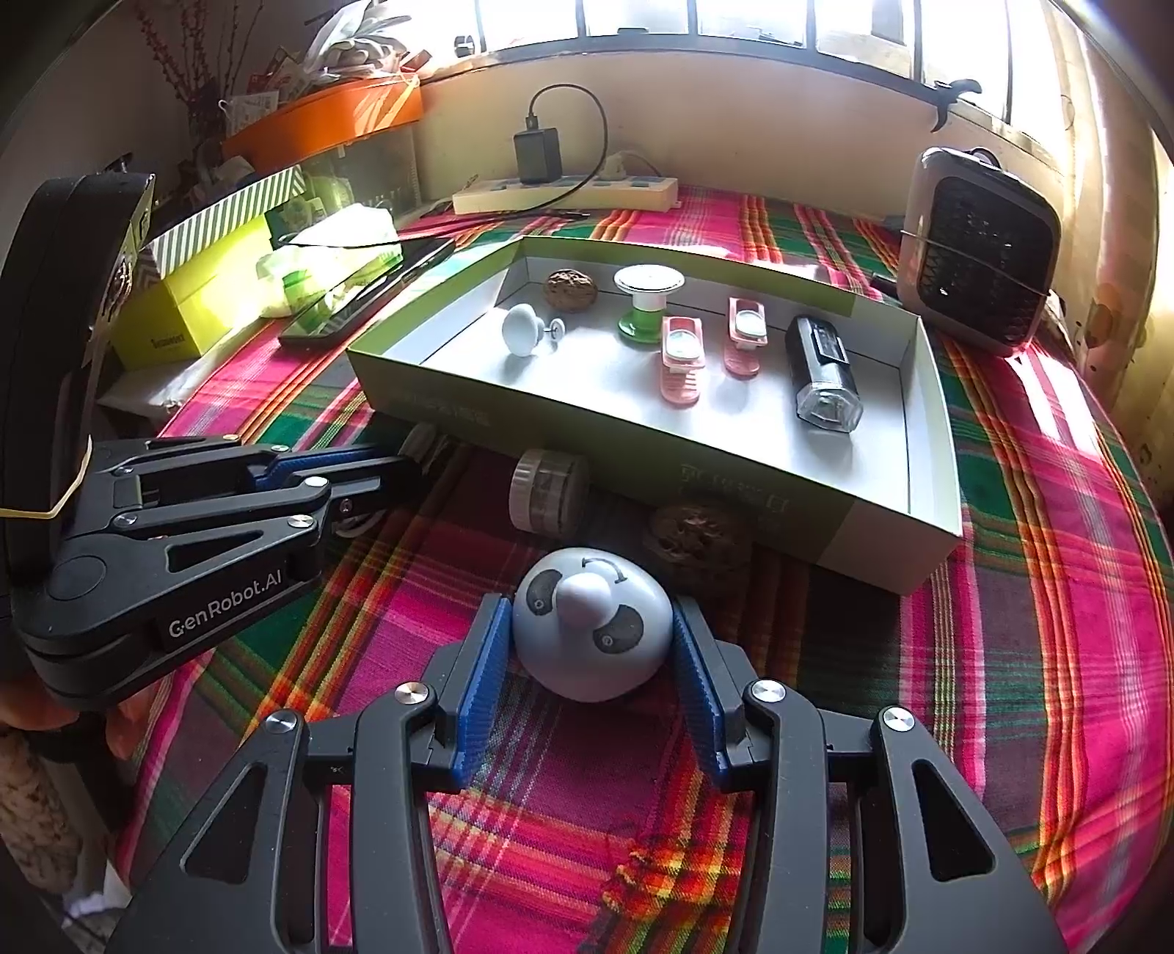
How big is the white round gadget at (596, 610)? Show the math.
Real span ≈ 3.9 cm
Opposite edges: (556, 692), (623, 558)
Apparent span = √((623 - 556)² + (692 - 558)²) = 150 px
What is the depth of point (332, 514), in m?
0.125
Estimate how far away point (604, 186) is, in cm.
38.9
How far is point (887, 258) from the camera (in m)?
0.323
